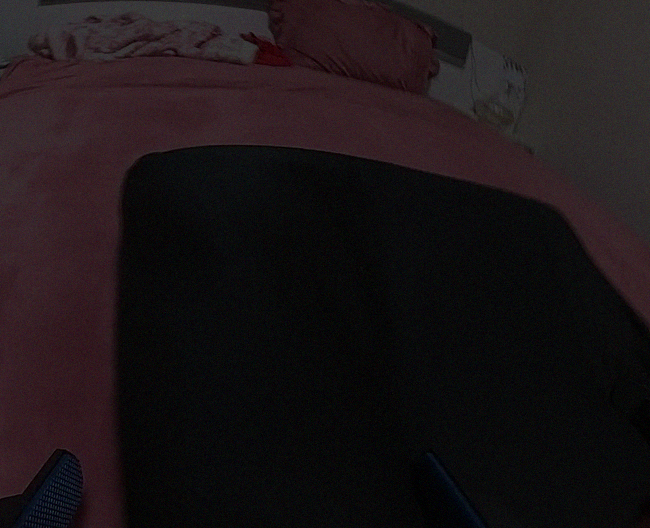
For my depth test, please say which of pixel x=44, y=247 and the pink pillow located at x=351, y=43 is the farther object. The pink pillow located at x=351, y=43
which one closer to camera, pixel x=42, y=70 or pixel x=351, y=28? Pixel x=42, y=70
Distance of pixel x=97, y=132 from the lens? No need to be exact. 39 cm
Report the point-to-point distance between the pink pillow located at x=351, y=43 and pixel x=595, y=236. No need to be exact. 126 cm
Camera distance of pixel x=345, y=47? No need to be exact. 154 cm
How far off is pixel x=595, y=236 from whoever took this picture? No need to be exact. 67 cm
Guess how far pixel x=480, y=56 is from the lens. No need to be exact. 197 cm
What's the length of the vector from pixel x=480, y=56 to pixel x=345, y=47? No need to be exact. 91 cm
